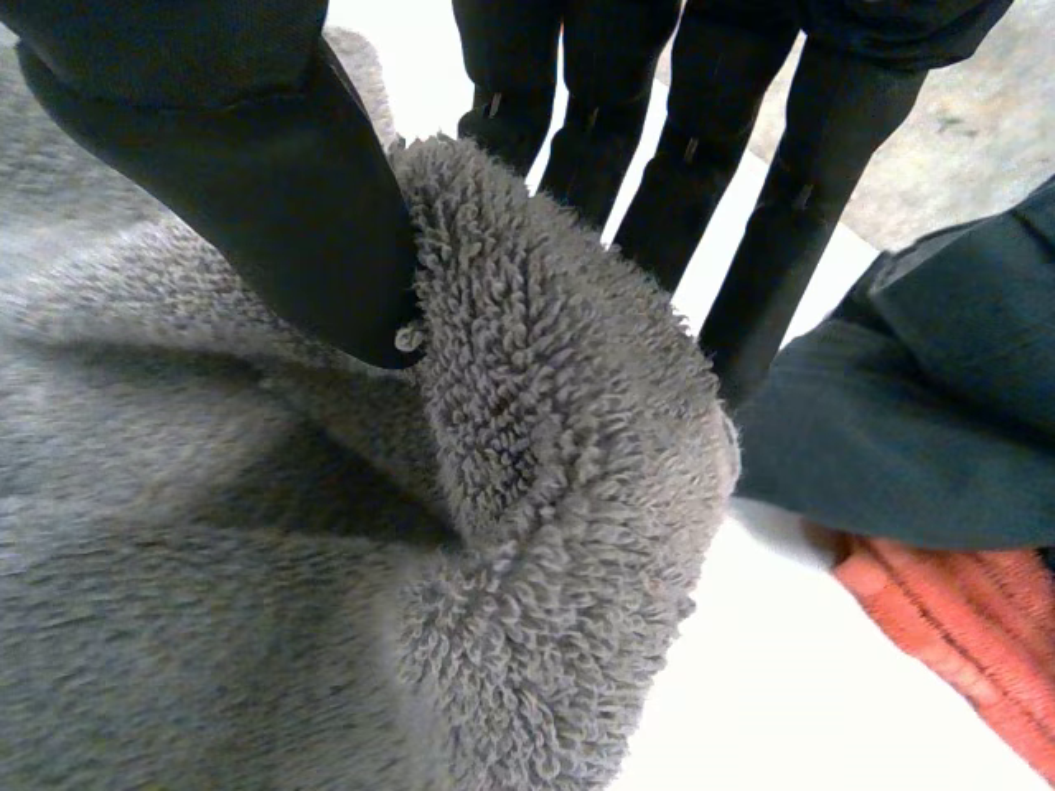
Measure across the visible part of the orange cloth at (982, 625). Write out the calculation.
Physical size ≈ 5.7 cm
Endpoints: (938, 674), (1041, 561)
Size in the image = √((1041 - 938)² + (674 - 561)²) = 153 px
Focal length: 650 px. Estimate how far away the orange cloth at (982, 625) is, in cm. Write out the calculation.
Depth = focal length × physical size / size in the image = 650 × 5.7 / 153 = 24.2 cm
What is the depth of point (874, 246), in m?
0.576
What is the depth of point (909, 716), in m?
0.233
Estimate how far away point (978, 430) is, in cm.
22.1
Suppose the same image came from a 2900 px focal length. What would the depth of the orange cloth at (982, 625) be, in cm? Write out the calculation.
Depth = focal length × physical size / size in the image = 2900 × 5.7 / 153 = 108.0 cm
